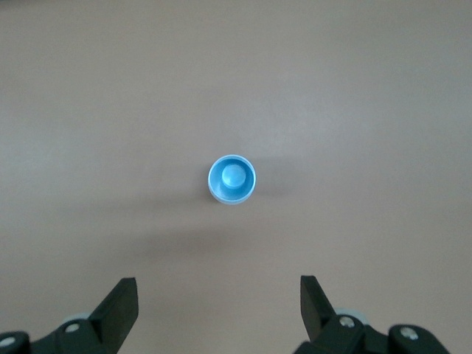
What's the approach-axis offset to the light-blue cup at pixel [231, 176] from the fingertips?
About 0.409 m.
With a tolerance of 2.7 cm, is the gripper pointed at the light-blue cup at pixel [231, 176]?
yep
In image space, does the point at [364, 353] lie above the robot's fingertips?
Nope.
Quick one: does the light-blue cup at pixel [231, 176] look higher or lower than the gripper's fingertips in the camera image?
Higher.
